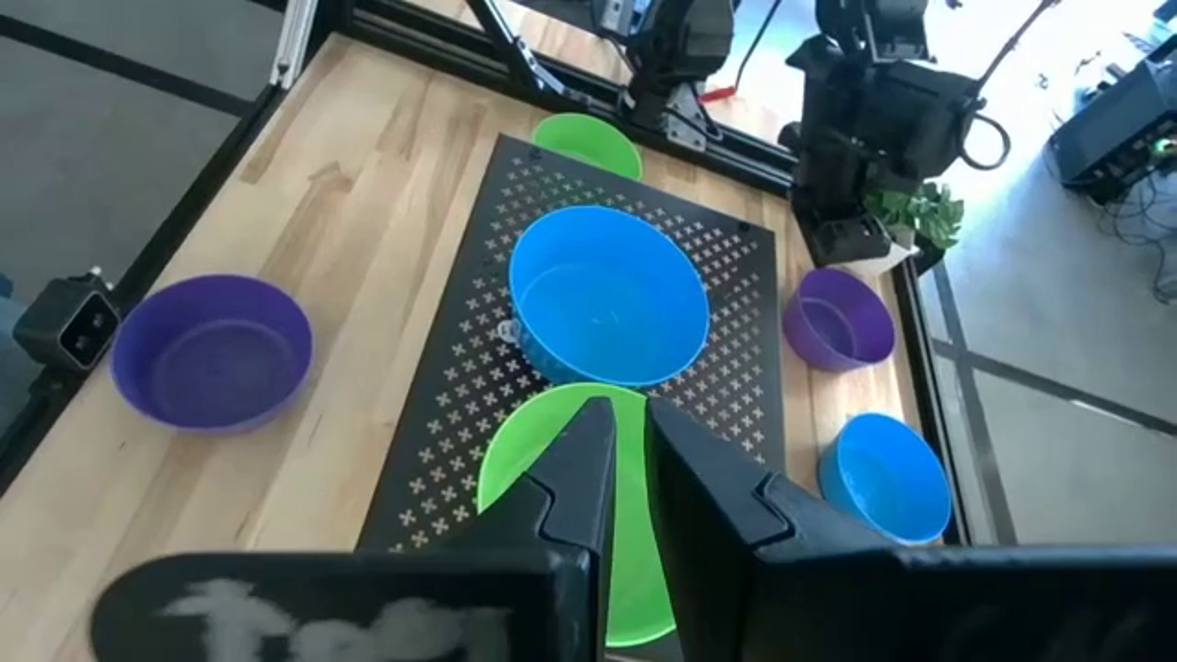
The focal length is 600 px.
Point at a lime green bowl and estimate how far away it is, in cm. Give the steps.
Pixel: (574, 135)
Edge pixels: (540, 122), (641, 158)
Span in the image = √((641 − 540)² + (158 − 122)²) = 107 px
Real span ≈ 11.3 cm
Depth = focal length × real span / span in the image = 600 × 11.3 / 107 = 63.4 cm
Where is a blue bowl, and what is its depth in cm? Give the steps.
Pixel: (607, 284)
Edge pixels: (512, 296), (705, 296)
Span in the image = 705 − 512 = 193 px
Real span ≈ 11.2 cm
Depth = focal length × real span / span in the image = 600 × 11.2 / 193 = 34.8 cm
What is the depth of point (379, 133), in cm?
60.2
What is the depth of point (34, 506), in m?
0.360
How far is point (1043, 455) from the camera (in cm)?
196.3
